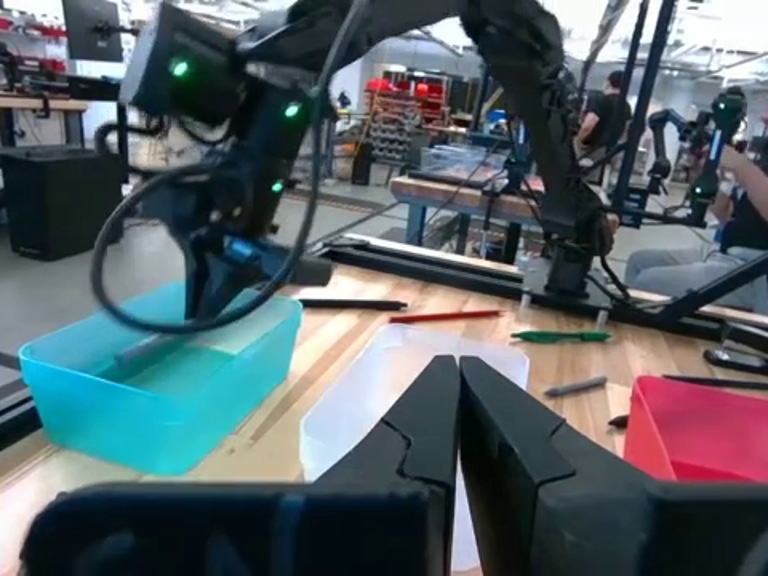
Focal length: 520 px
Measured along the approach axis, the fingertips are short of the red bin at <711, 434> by 10.5 in.
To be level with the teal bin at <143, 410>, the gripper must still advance 7.0 in.
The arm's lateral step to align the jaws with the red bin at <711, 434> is 9.1 in right.
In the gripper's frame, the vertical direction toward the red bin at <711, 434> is down.
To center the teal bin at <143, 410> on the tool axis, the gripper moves 7.1 in left and 4.8 in down.
